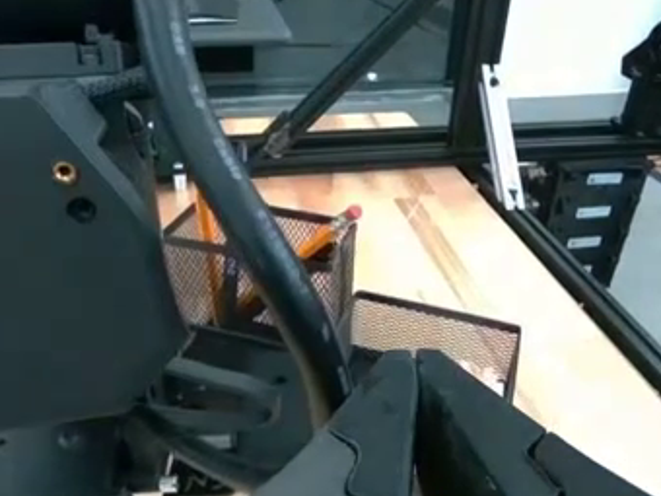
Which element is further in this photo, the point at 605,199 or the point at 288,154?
the point at 605,199

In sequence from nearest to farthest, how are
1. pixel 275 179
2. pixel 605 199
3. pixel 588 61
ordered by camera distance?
1. pixel 275 179
2. pixel 605 199
3. pixel 588 61

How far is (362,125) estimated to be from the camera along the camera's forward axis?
0.789 meters

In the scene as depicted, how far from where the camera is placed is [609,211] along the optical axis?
2.501 ft

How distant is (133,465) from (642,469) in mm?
292

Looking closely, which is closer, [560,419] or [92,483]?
[92,483]

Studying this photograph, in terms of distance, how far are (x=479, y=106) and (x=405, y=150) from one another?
93 millimetres

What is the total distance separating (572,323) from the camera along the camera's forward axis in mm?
467

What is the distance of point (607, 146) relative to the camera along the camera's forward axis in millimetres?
724

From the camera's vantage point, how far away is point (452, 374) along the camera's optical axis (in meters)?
0.092

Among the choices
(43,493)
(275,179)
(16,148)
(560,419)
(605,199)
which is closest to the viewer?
(16,148)

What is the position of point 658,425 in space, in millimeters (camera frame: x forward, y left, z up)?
(381, -202, -109)

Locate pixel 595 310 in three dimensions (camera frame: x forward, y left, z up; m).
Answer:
(0.478, -0.204, -0.048)

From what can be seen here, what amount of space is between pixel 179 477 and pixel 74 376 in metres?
0.123

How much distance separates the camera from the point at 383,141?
2.391ft

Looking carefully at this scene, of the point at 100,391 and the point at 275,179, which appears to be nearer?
the point at 100,391

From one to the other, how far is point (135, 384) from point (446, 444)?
8.8 centimetres

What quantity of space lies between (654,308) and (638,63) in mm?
1410

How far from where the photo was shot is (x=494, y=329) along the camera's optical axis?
382mm

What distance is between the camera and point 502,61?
648mm

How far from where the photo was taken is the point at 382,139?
0.733 metres

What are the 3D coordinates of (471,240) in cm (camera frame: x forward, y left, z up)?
(57.2, -12.8, 0.7)
